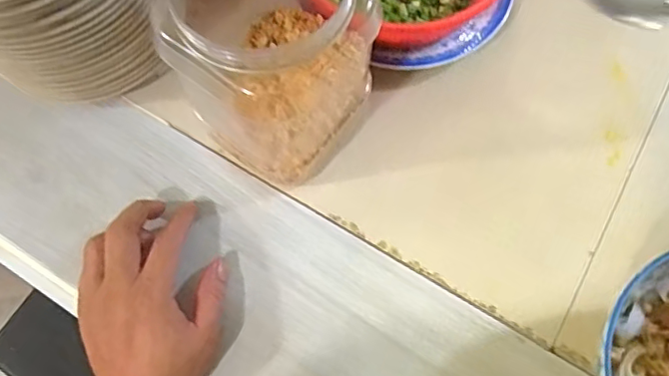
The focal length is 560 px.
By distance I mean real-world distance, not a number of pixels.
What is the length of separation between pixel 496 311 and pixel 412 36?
8.82 inches

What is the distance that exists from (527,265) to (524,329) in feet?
0.159

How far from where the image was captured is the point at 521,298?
0.431m

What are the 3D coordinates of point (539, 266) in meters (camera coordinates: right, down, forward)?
(0.157, 0.060, 0.440)

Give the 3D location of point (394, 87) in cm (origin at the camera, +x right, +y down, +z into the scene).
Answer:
(5.2, -8.7, 47.6)

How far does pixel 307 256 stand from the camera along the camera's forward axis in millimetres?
432

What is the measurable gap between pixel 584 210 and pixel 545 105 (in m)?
0.093

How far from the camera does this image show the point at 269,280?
0.429 meters

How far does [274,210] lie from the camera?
448 mm

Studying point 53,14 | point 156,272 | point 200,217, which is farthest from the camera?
point 200,217

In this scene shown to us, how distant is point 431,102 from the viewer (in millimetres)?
477

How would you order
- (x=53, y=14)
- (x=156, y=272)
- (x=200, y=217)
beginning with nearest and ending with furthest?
(x=53, y=14) → (x=156, y=272) → (x=200, y=217)

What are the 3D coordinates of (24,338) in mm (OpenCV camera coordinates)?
(-440, 213, 798)

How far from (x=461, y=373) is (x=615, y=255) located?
150 millimetres

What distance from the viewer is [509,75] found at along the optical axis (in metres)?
0.481

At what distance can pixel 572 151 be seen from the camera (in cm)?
46.5

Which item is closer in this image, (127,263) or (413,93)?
(127,263)

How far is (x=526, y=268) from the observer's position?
1.445ft

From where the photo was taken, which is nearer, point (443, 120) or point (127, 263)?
point (127, 263)

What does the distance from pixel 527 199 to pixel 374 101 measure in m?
0.148

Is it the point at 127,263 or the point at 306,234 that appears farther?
the point at 306,234

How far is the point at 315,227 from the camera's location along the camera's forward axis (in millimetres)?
442

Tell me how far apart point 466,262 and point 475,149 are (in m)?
0.096
